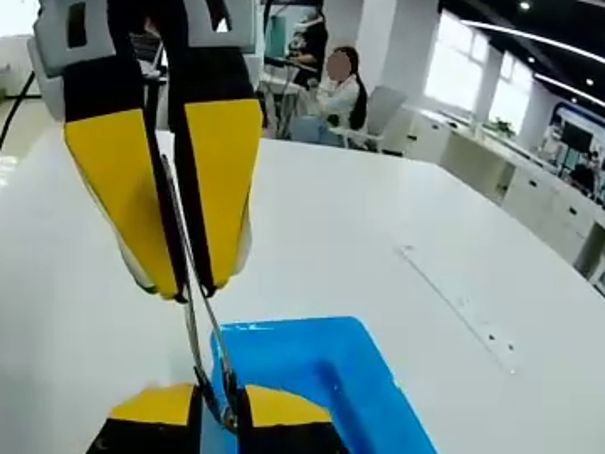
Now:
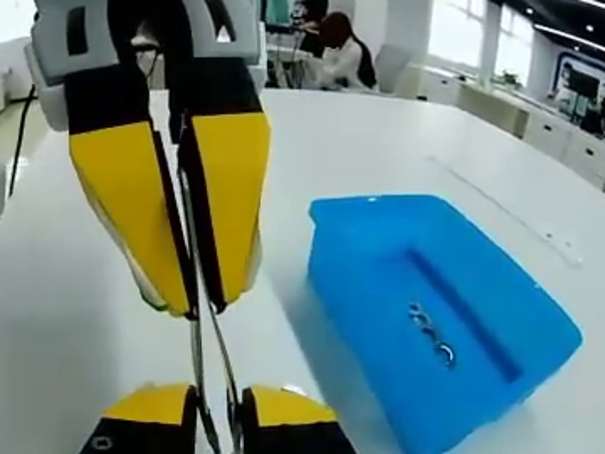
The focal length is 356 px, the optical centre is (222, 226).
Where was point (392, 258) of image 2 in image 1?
[306, 369]
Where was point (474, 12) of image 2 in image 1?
[476, 56]
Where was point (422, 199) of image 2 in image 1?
[342, 321]
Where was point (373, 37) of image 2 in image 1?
[371, 76]
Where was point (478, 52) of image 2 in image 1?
[474, 97]
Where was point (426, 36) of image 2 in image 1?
[424, 77]
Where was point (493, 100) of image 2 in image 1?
[481, 149]
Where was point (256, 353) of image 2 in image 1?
hidden
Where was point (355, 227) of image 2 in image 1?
[263, 346]
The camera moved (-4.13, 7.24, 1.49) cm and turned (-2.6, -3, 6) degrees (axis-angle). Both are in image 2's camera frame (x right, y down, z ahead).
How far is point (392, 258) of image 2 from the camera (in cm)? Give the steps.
In image 1: (306, 369)
Lens distortion: too large to triangulate
Depth: about 26.0 cm
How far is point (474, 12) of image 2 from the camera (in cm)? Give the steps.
In image 1: (476, 56)
Lens distortion: too large to triangulate
Depth: about 384.4 cm
